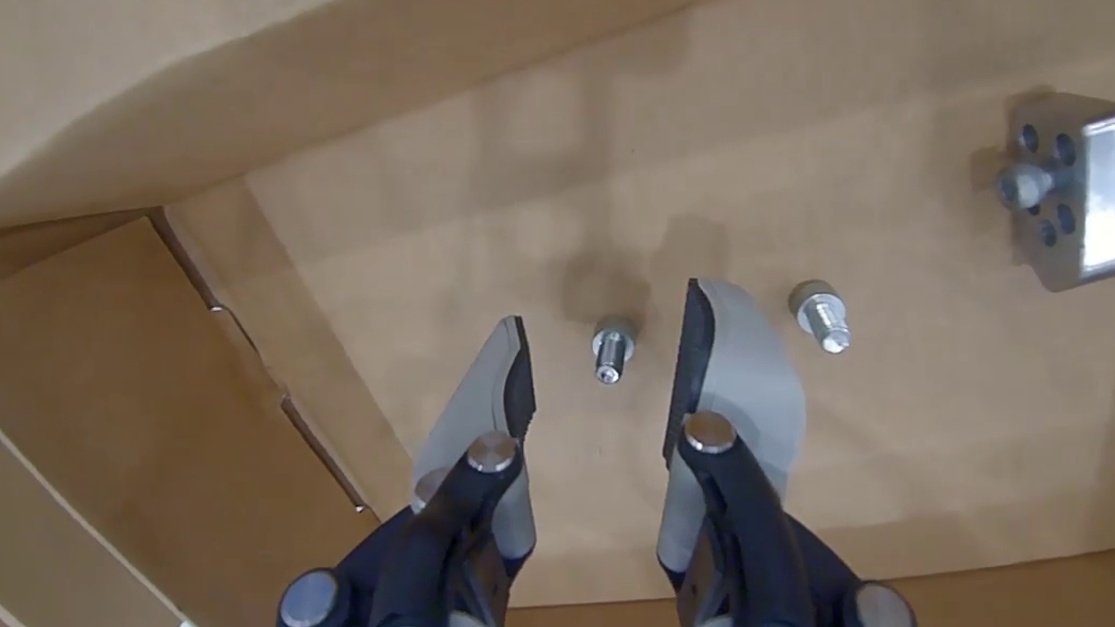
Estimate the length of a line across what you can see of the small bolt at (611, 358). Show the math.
True size ≈ 1.9 cm
Opposite edges: (609, 383), (616, 317)
Size in the image = √((616 − 609)² + (383 − 317)²) = 66 px
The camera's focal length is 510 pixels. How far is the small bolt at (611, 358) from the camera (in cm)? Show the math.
Distance from the camera = focal length × true size / size in the image = 510 × 1.9 / 66 = 14.7 cm
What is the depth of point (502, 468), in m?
0.085
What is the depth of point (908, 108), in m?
0.115
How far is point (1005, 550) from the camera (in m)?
0.172
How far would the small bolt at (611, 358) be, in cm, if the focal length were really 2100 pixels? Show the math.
Distance from the camera = focal length × true size / size in the image = 2100 × 1.9 / 66 = 60.5 cm
